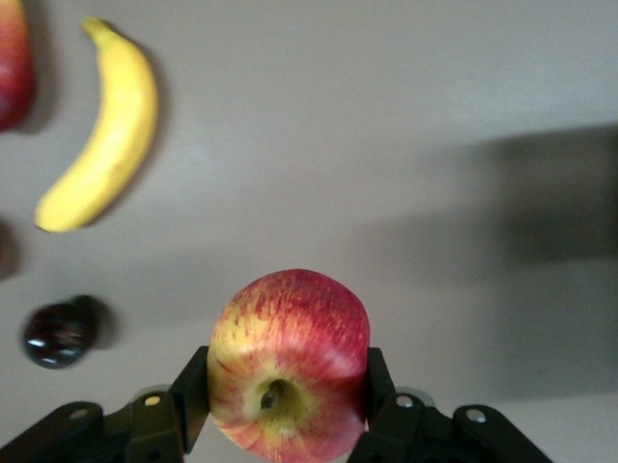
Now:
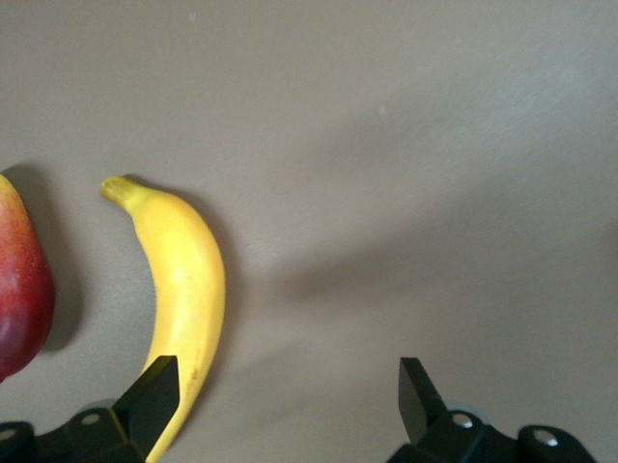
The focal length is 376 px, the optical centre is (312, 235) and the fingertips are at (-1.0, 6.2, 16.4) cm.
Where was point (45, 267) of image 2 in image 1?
[31, 68]
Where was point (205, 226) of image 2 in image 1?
[150, 72]
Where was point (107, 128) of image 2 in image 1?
out of view
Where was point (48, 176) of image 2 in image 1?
[47, 3]
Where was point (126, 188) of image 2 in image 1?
[98, 28]
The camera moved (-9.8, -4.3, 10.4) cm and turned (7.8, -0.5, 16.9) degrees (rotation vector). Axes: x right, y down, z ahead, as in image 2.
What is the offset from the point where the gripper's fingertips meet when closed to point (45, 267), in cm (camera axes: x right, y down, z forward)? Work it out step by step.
Match in image 1: (31, 68)
Lens distortion: small
Corrected for the turn = (31, 68) rotated by (-7.8, 0.5, -16.9) degrees = (18, 209)
Parallax in y = 209 - 267 = -58 px
Pixels from centre = 209 - 235 = -26 px
Depth = (focal length * move down - pixels from centre * move ahead) / parallax = (376 * (-4.3) - (-26) * 10.4) / (-58) = (-1616.8 - (-270.4)) / (-58) = -1346.4 / (-58) = 23.2 cm
Right of the camera ≈ -16.6 cm
Down from the camera ≈ 2.0 cm
From the fingertips = (right, down, depth) - fingertips = (-16.6, 2.0, 23.2) - (-1.0, 6.2, 16.4) = (-15.6, -4.2, 6.8) cm
Would closing now pinch that exact spot? no
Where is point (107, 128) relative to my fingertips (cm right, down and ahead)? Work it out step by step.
Match in image 1: out of view, so can't triangulate
Depth ≈ 23.3 cm
Right of the camera = (x - centre x) * depth / focal length = (107 - 312) * 23.3 / 376 = -12.7 cm
Down from the camera = (y - centre y) * depth / focal length = (128 - 235) * 23.3 / 376 = -6.6 cm
From the fingertips = (right, down, depth) - fingertips = (-12.7, -6.6, 23.3) - (-1.0, 6.2, 16.4) = (-11.7, -12.8, 6.9) cm
Would closing now pinch that exact spot? no
